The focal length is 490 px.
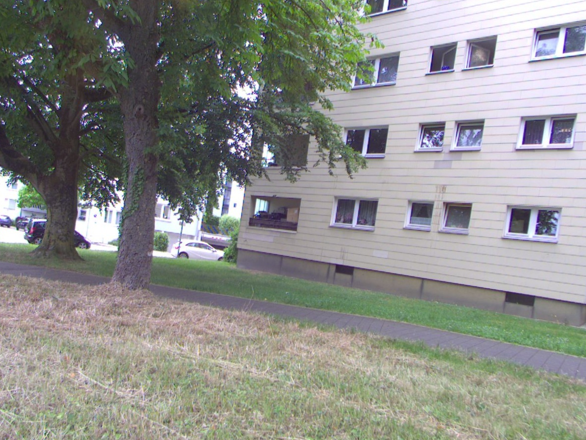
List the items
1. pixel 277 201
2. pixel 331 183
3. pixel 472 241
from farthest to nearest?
pixel 277 201 > pixel 331 183 > pixel 472 241

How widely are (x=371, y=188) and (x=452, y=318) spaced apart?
285 inches

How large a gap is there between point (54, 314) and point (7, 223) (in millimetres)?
61630

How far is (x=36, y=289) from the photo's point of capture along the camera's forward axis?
7404 mm

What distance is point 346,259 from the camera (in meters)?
19.0

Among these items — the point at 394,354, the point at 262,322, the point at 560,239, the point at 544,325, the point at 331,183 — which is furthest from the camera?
the point at 331,183

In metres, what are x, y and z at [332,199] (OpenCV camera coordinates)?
(1.52, -0.76, 19.78)

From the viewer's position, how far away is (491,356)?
7.33 metres

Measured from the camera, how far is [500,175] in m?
16.2

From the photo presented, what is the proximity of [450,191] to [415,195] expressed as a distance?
1.19 m

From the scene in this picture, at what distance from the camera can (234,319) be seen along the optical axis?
22.8 feet

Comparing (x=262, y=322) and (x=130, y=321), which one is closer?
(x=130, y=321)

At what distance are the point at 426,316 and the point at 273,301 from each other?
11.4 feet

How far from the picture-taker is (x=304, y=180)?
20.7 metres

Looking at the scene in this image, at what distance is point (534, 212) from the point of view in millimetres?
15602

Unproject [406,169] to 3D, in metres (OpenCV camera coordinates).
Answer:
(3.97, -1.72, 18.10)

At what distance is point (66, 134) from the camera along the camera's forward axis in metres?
15.2

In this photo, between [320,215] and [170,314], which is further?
[320,215]

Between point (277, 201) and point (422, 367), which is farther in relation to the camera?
point (277, 201)

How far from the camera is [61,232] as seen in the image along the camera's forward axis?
14768mm

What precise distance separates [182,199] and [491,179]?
10418 millimetres

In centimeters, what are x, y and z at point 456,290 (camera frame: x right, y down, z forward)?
(530, 225, 1650)

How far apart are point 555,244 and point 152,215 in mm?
12202
